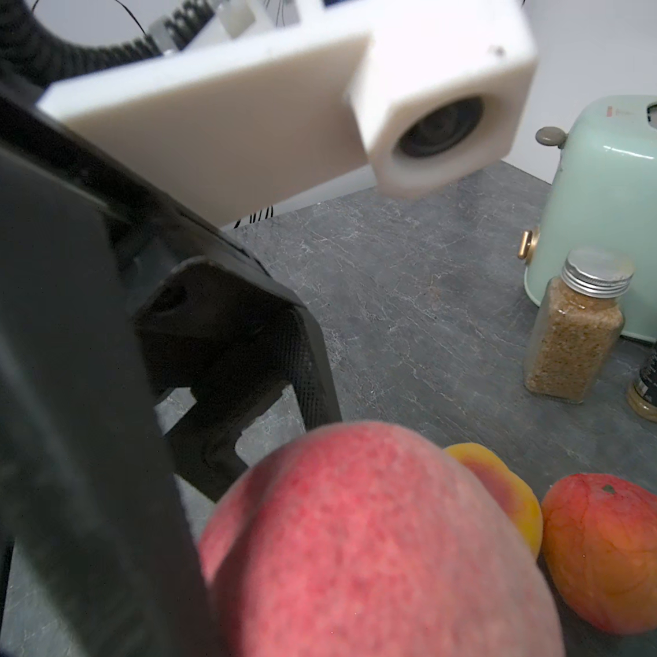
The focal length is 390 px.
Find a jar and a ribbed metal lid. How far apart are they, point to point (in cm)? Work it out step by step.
Jar: at (579, 321), depth ≈ 27.5 cm
Ribbed metal lid: at (598, 270), depth ≈ 26.0 cm
Difference across the image ≈ 3.1 cm
Depth difference = 27.5 − 26.0 = 1.5 cm
Distance = √(difference across the image² + depth difference²) = √(3.1² + 1.5²) = 3.4 cm
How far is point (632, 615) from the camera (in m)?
0.192
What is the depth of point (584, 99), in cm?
55.9
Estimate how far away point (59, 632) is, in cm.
24.1
